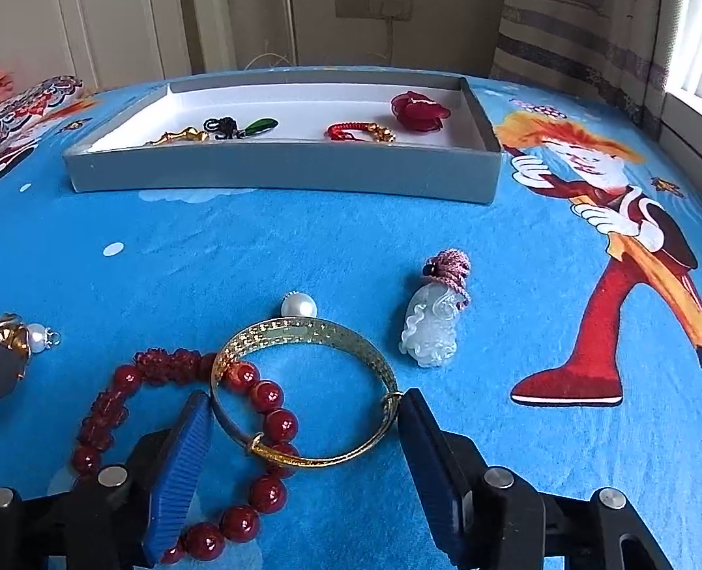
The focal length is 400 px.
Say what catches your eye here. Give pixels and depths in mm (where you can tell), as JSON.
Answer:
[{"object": "red bead bracelet", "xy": [268, 494]}, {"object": "gold bangle", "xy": [306, 391]}, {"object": "grey tray", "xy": [283, 171], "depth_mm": 223}, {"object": "jade pendant", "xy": [437, 314], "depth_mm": 148}, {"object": "loose pearl pendant", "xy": [40, 337], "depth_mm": 141}, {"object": "patterned cushion", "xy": [20, 121], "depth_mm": 587}]

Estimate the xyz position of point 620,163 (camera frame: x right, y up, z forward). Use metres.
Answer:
(0.242, 0.109, 0.287)

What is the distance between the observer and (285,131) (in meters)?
0.295

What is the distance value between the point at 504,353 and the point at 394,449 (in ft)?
0.197

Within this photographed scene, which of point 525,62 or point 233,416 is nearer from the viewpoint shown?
point 233,416

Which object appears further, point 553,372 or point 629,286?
point 629,286

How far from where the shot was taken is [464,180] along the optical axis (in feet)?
0.693

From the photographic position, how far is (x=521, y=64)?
56.9 centimetres

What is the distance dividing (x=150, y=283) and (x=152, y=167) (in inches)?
3.74

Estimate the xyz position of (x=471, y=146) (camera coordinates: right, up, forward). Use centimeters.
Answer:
(8.6, 9.6, 26.1)

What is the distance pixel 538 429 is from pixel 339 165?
16.4cm

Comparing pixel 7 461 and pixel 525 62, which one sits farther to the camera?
pixel 525 62

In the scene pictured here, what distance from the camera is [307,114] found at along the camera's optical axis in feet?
1.053

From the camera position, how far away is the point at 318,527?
0.340ft

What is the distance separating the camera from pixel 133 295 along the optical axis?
17.2cm

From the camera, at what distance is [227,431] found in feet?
0.381

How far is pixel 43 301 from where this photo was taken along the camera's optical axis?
169 mm

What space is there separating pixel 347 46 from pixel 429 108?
2.448 feet
